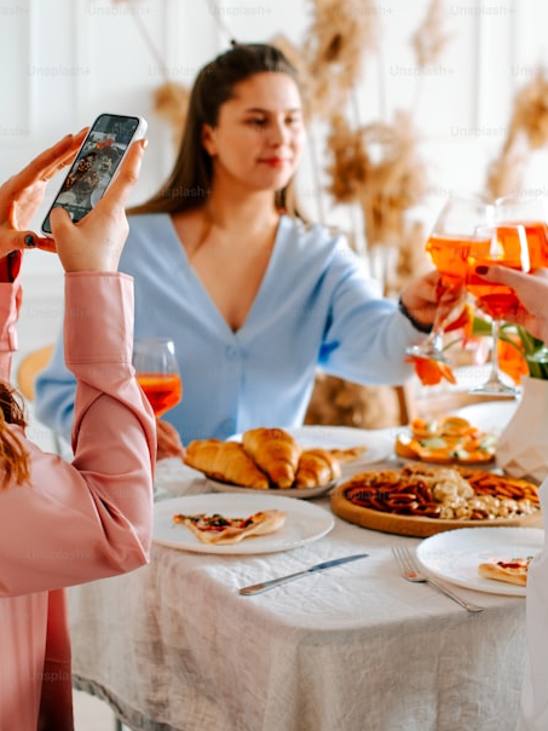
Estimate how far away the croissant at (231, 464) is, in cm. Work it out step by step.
Endpoints: (183, 459), (269, 480)
Actual size ≈ 14.7 cm
Size in pixels = √((269 - 183)² + (480 - 459)²) = 89 px
Focal length ≈ 1100 px
Depth = focal length · actual size / size in pixels = 1100 · 14.7 / 89 = 181.7 cm
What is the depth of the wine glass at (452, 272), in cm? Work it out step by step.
Endpoints: (474, 195), (415, 357)
Actual size ≈ 27.3 cm
Size in pixels = √((474 - 415)² + (357 - 195)²) = 172 px
Depth = focal length · actual size / size in pixels = 1100 · 27.3 / 172 = 174.6 cm
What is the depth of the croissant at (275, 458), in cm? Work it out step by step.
Endpoints: (245, 432), (291, 487)
Actual size ≈ 11.9 cm
Size in pixels = √((291 - 245)² + (487 - 432)²) = 72 px
Depth = focal length · actual size / size in pixels = 1100 · 11.9 / 72 = 181.8 cm
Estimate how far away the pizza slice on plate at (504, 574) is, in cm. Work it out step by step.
Endpoints: (478, 571), (528, 571)
Actual size ≈ 6.3 cm
Size in pixels = 528 - 478 = 50 px
Depth = focal length · actual size / size in pixels = 1100 · 6.3 / 50 = 138.6 cm
